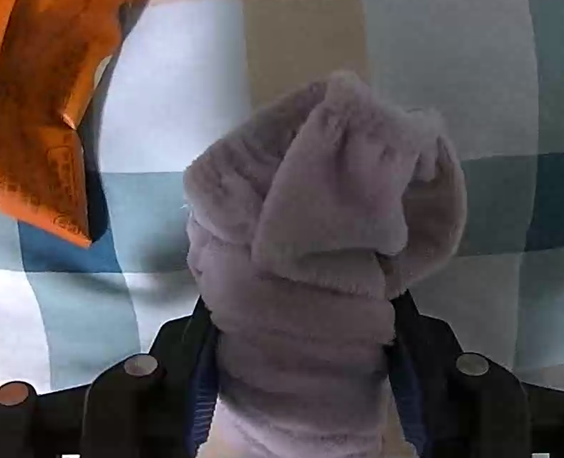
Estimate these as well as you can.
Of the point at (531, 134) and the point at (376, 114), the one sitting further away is the point at (531, 134).
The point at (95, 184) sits 0.128 meters from the camera.
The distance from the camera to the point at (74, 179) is 0.117 meters.
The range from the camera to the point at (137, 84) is 0.117 meters.
